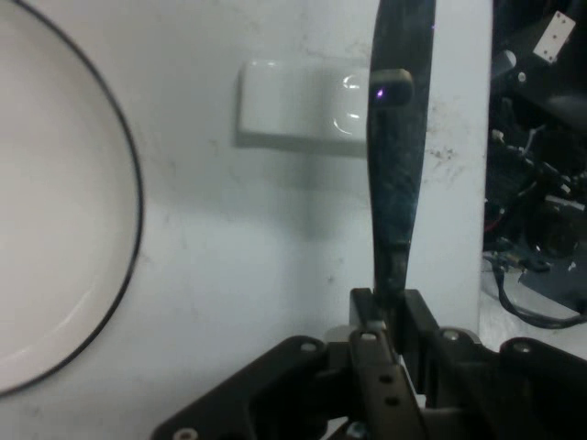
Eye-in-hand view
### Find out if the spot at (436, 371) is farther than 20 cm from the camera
no

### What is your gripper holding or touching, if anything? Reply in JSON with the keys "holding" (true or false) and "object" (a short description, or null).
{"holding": true, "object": "shiny metal utensil that looks like a table knife"}

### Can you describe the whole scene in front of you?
My black gripper is holding a shiny, dark-looking metal utensil, like a table knife, upright in the view over a white, slightly scuffed surface. A glossy white rectangular piece lies partly behind the utensil, and a white round dish with a dark rim is cut off at the left edge. On the right, beyond the edge of the surface, there is a dark clutter of equipment and cables.

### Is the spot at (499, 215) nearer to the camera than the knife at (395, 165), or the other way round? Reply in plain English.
Weighing the knife at (395, 165) against the spot at (499, 215) for camera distance, the nearer is the knife at (395, 165).

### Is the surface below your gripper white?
Yes, it's white.

